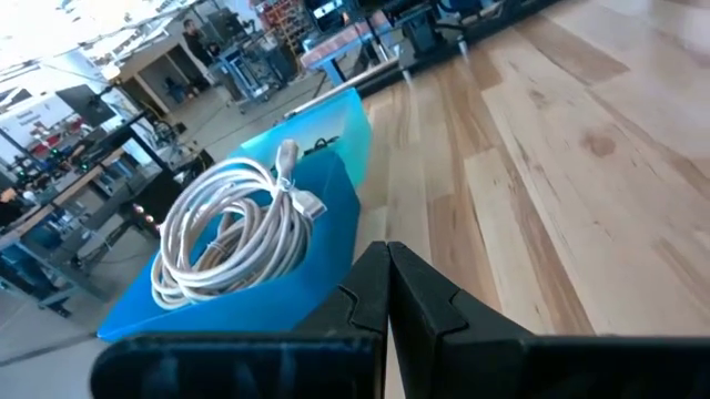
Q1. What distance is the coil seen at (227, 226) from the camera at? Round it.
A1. The range from the camera to the coil seen at (227, 226) is 0.4 m.

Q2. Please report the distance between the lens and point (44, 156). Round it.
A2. Point (44, 156) appears at a camera distance of 3.4 m.

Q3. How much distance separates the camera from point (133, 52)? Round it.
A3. The distance between the lens and point (133, 52) is 4.5 m.

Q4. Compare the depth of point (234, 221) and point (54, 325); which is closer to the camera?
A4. Of the two, point (234, 221) and point (54, 325), the one nearest the camera is point (234, 221).

